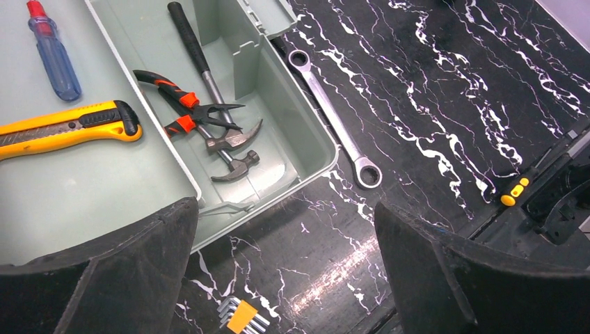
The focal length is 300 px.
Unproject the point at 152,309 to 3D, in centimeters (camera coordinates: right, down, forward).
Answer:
(-4.7, 4.8, 10.1)

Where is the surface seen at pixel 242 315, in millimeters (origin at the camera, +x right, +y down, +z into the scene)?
(-55, 170, 349)

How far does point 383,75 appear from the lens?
0.465 m

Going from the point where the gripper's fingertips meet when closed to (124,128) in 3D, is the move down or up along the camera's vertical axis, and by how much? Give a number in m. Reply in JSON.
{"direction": "up", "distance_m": 0.053}

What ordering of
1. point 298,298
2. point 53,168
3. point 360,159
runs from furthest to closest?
point 360,159 → point 298,298 → point 53,168

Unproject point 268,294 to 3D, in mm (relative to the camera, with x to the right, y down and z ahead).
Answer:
(-26, 151, 363)

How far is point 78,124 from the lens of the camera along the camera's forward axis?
25.1cm

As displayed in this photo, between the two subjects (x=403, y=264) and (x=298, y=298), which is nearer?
(x=403, y=264)

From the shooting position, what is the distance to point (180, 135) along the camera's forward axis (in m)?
0.394

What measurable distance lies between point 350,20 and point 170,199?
40.7cm

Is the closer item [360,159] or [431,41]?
[360,159]

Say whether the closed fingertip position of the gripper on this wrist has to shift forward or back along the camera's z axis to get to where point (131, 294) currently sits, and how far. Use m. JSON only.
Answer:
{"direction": "back", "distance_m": 0.061}

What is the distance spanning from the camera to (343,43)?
472 mm

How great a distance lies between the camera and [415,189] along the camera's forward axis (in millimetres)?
421

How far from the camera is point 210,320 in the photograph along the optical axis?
0.348 metres

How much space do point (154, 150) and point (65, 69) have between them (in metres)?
0.106

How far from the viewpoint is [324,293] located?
1.216 feet

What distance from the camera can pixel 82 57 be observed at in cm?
27.6

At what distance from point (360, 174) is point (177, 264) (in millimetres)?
319

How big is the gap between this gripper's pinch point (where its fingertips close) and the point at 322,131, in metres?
0.173

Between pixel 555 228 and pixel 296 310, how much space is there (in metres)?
0.384

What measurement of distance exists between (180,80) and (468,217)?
1.463 feet

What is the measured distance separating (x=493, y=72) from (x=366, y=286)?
0.408m

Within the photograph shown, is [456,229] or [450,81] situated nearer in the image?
[456,229]

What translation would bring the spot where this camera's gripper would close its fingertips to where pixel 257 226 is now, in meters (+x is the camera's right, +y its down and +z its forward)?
(-0.038, 0.054, 0.233)

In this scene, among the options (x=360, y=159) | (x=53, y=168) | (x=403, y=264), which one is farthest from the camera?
(x=360, y=159)

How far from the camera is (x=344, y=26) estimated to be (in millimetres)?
482
